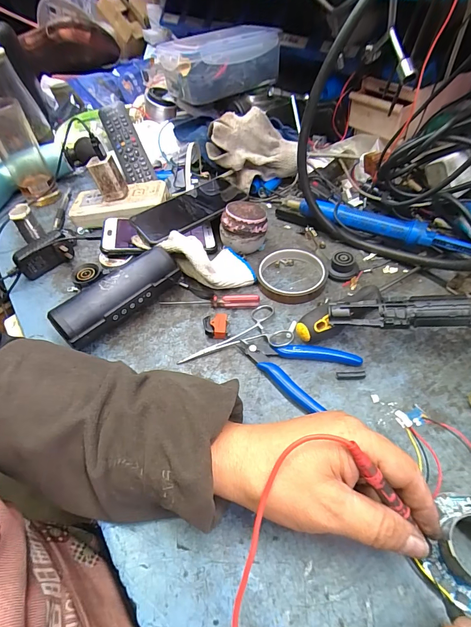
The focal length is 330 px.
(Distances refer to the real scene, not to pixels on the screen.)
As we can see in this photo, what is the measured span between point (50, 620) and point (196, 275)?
0.333 m

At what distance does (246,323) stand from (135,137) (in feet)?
1.395

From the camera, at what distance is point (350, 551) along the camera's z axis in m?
0.241

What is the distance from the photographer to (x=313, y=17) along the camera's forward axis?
513 millimetres

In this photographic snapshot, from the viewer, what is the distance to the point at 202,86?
0.549 m

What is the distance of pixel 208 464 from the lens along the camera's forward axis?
0.208 metres

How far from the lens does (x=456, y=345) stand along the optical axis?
34.9 cm

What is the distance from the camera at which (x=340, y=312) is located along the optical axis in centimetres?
33.3

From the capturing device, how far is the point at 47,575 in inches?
9.85

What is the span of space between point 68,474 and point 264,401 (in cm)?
17.4

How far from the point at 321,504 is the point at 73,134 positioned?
0.802 meters

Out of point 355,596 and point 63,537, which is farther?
point 63,537

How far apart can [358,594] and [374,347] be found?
0.695 ft

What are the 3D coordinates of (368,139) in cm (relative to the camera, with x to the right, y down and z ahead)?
(21.7, -28.3, 54.1)

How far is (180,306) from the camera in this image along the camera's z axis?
410mm

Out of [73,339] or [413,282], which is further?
[413,282]

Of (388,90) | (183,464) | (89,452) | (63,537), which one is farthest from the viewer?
(388,90)

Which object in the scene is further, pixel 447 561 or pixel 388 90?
pixel 388 90

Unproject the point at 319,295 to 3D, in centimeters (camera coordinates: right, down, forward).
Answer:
(10.3, -2.2, 40.7)

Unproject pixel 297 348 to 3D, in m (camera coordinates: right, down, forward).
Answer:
(0.065, 0.037, 0.348)

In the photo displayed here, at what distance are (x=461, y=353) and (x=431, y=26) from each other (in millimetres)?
357

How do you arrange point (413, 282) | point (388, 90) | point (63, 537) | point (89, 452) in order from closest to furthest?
point (89, 452), point (63, 537), point (413, 282), point (388, 90)

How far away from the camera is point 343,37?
1.121ft
